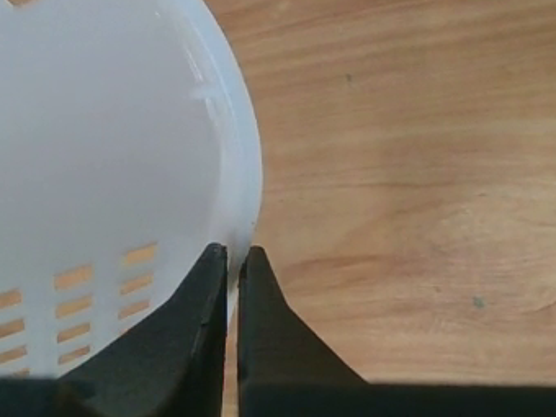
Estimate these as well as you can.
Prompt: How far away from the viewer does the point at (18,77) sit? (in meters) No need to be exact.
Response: 0.12 meters

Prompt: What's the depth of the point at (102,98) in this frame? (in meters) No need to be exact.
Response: 0.12 meters

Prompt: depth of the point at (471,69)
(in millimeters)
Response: 204 millimeters

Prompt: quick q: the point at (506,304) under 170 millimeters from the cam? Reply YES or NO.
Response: NO

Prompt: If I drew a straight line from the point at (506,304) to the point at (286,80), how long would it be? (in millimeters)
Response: 102 millimeters

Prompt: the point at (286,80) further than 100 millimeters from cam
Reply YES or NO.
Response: YES

